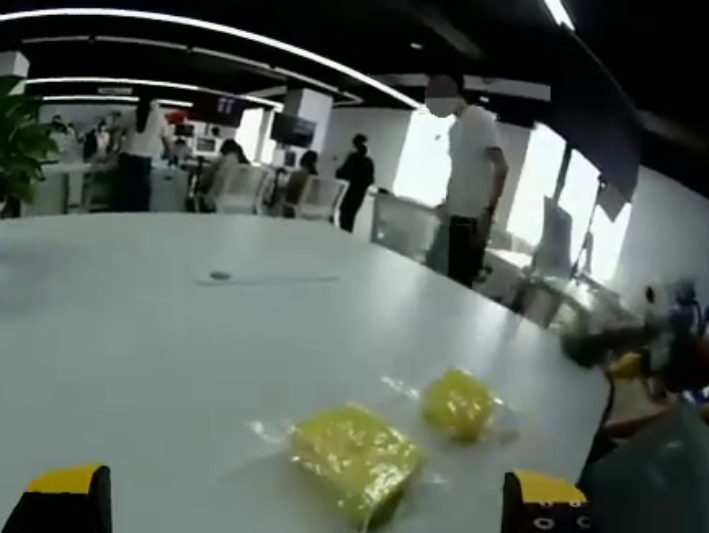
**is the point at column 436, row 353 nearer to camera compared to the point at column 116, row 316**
no

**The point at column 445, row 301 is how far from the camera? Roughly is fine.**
68 cm

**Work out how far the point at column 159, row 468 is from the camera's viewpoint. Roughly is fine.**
18 cm

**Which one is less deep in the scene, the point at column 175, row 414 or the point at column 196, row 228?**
the point at column 175, row 414

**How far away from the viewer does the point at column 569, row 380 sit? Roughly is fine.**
50 cm

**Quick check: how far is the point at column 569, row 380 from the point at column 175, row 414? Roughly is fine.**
60 cm

